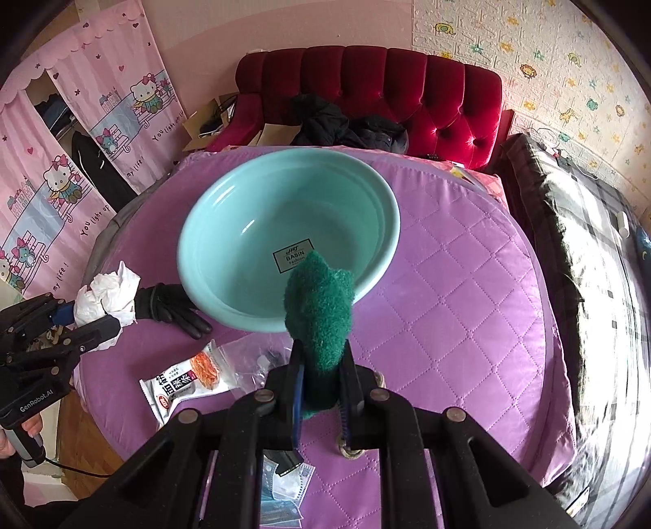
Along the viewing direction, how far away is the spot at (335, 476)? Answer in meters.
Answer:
0.220
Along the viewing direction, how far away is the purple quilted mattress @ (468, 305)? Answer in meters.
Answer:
0.286
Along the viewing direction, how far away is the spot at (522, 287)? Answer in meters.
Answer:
0.280
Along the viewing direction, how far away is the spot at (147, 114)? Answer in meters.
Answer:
0.932
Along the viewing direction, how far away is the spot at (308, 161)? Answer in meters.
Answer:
0.340
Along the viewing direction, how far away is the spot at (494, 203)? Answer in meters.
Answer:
0.358
